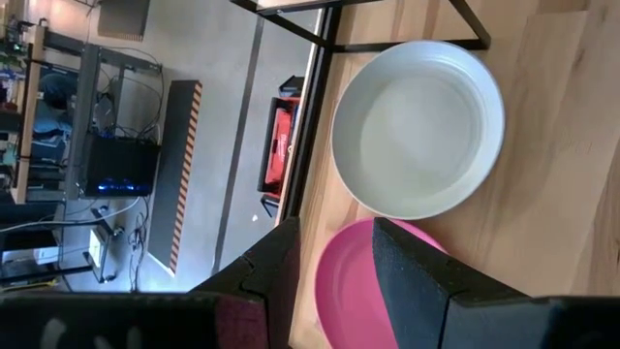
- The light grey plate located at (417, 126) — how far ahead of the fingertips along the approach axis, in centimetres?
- I'd say 26.3 centimetres.
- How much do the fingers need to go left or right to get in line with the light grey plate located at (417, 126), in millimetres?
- 110 millimetres to the right, roughly.
